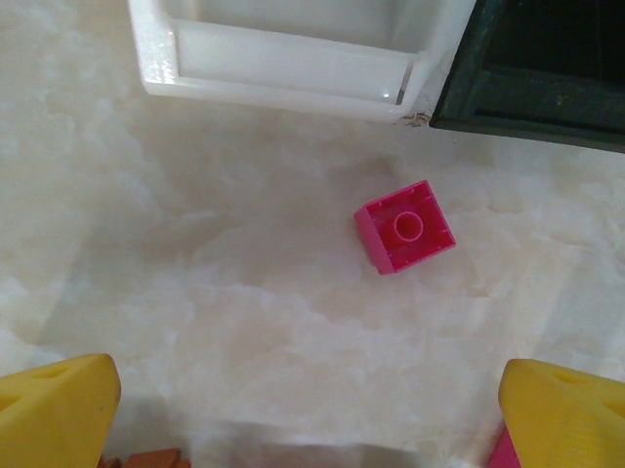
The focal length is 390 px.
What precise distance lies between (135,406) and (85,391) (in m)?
0.093

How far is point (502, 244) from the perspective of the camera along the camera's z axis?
19.2 cm

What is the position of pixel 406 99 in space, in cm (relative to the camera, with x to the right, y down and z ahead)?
(4.1, -5.7, 15.7)

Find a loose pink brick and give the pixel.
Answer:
[405, 227]

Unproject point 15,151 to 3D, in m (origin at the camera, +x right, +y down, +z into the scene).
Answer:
(-0.132, -0.039, 0.172)

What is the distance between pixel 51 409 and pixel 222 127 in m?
0.142

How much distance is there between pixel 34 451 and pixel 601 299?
23.6 cm

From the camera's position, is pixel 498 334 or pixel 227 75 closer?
pixel 227 75

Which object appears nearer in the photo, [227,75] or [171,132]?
[227,75]

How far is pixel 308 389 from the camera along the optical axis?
0.171 m

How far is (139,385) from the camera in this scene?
164 mm

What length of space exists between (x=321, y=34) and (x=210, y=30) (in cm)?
7.3

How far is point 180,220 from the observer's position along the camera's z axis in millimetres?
176

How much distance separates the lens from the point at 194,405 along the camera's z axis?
165 millimetres

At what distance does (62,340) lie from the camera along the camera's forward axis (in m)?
0.163

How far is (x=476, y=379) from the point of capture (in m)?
0.181

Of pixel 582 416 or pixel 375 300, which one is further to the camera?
pixel 375 300

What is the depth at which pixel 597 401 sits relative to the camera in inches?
2.74
